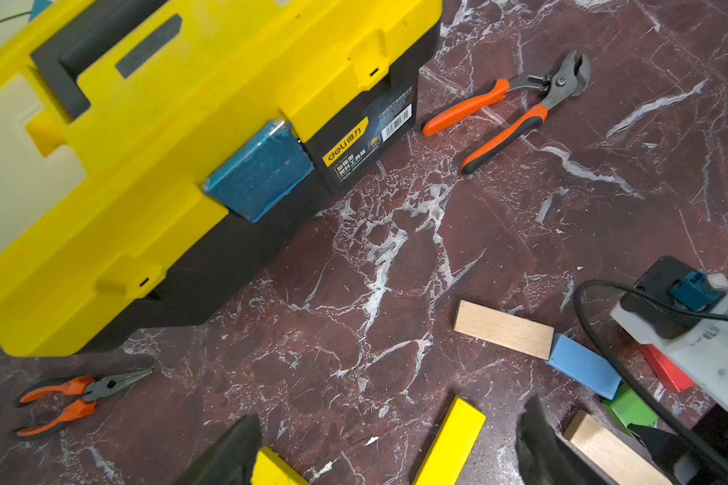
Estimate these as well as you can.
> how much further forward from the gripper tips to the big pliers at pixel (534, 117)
287 millimeters forward.
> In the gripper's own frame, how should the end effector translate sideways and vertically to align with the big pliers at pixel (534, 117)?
Go 161 millimeters to the right and 74 millimeters up.
